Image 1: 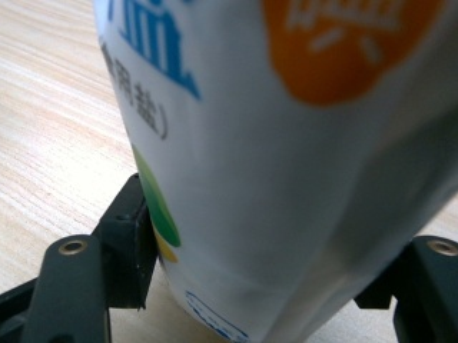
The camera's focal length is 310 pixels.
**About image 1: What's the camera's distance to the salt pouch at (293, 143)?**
Roughly 4.0 centimetres.

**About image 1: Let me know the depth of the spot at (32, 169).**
Roughly 13.4 centimetres.

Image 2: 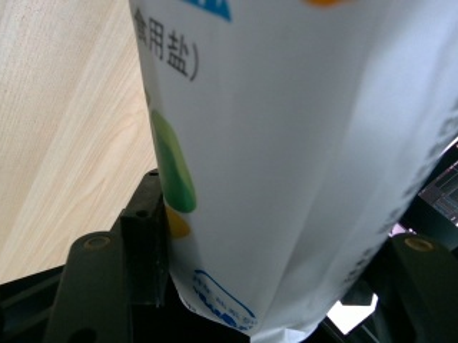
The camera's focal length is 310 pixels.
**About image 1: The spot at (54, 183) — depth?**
Roughly 13.2 centimetres.

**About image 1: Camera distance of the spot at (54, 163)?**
Roughly 13.8 centimetres.

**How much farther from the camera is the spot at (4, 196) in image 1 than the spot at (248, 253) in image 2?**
5.7 centimetres.

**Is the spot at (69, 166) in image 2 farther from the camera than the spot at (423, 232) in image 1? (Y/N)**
Y.

